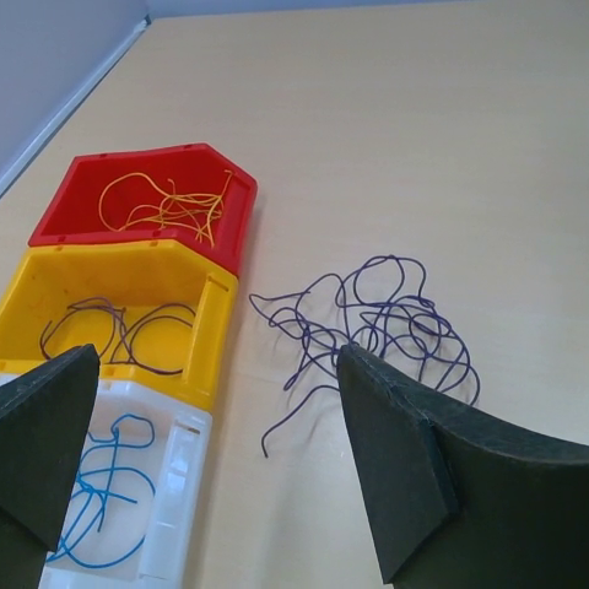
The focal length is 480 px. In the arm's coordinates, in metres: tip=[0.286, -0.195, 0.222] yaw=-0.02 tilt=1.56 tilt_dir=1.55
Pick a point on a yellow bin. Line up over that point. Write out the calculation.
Yellow bin: pixel (140, 276)
Spot straight below the gripper: (309, 521)
Error right in the picture: about -0.115 m
Error up in the picture: about 0.185 m
Picture right, in the arm's axes = (cos(yaw), sin(yaw)) = (cos(-0.02), sin(-0.02)) = (1.000, -0.020)
Picture up, in the arm's axes = (-sin(yaw), cos(yaw)) = (0.020, 1.000)
Move = error right * picture right + error up * picture up = -0.115 * (1.000, -0.020) + 0.185 * (0.020, 1.000) = (-0.111, 0.187) m
New position = tip + move = (0.286, -0.195) + (-0.111, 0.187) = (0.175, -0.008) m
Length of the move = sqrt((-0.111)^2 + 0.187^2) = 0.217 m
Lined up to begin with (within 0.02 m)? 0.217 >= 0.02, so no
